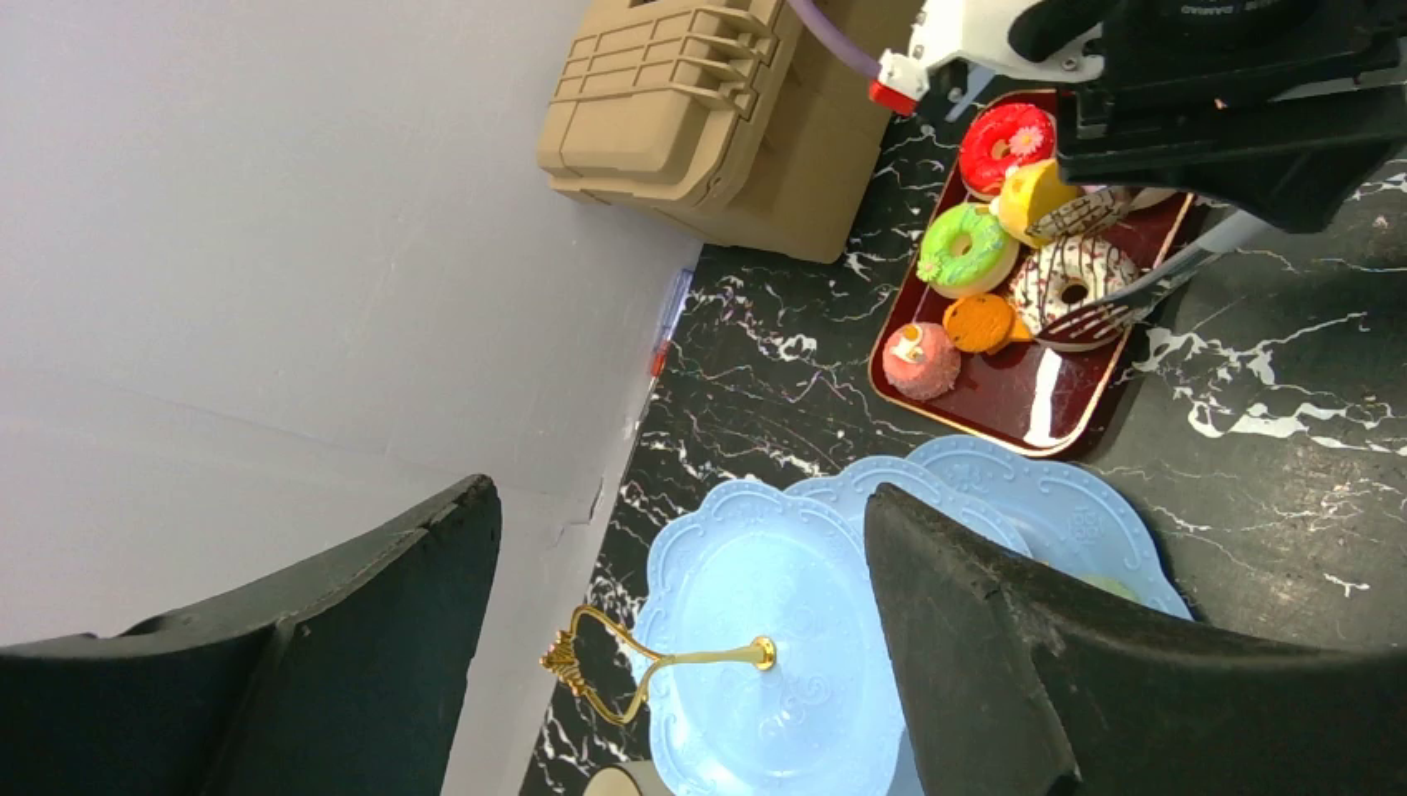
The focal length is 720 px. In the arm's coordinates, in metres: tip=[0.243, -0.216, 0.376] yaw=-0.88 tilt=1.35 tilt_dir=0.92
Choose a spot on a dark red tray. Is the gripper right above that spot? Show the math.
Dark red tray: pixel (1027, 390)
Spot straight below the gripper: (1164, 611)
Error right in the picture ≈ -0.048 m
Error up in the picture ≈ 0.144 m
Picture right, in the arm's axes = (cos(yaw), sin(yaw)) = (cos(-0.88), sin(-0.88)) = (0.637, -0.771)
Picture up, in the arm's axes = (-sin(yaw), cos(yaw)) = (0.771, 0.637)
Move = error right × picture right + error up × picture up = -0.048 × (0.637, -0.771) + 0.144 × (0.771, 0.637) = (0.080, 0.129) m
Goal = tip + move = (0.243, -0.216) + (0.080, 0.129) = (0.323, -0.087) m
Length of the move = √(0.080² + 0.129²) = 0.152 m
Lined up (within 0.02 m)? 0.152 ≥ 0.02, so no
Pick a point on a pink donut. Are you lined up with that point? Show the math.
Pink donut: pixel (921, 360)
Spot straight below the gripper: (1164, 611)
Error right in the picture ≈ -0.105 m
Error up in the picture ≈ 0.175 m
Picture right, in the arm's axes = (cos(yaw), sin(yaw)) = (cos(-0.88), sin(-0.88)) = (0.637, -0.771)
Picture up, in the arm's axes = (-sin(yaw), cos(yaw)) = (0.771, 0.637)
Move = error right × picture right + error up × picture up = -0.105 × (0.637, -0.771) + 0.175 × (0.771, 0.637) = (0.068, 0.192) m
Goal = tip + move = (0.243, -0.216) + (0.068, 0.192) = (0.311, -0.024) m
Length of the move = √(0.068² + 0.192²) = 0.204 m
Lined up (within 0.02 m)? 0.204 ≥ 0.02, so no
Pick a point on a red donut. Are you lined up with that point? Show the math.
Red donut: pixel (1009, 141)
Spot straight below the gripper: (1164, 611)
Error right in the picture ≈ -0.017 m
Error up in the picture ≈ 0.307 m
Picture right, in the arm's axes = (cos(yaw), sin(yaw)) = (cos(-0.88), sin(-0.88)) = (0.637, -0.771)
Picture up, in the arm's axes = (-sin(yaw), cos(yaw)) = (0.771, 0.637)
Move = error right × picture right + error up × picture up = -0.017 × (0.637, -0.771) + 0.307 × (0.771, 0.637) = (0.226, 0.209) m
Goal = tip + move = (0.243, -0.216) + (0.226, 0.209) = (0.469, -0.007) m
Length of the move = √(0.226² + 0.209²) = 0.308 m
Lined up (within 0.02 m)? 0.308 ≥ 0.02, so no
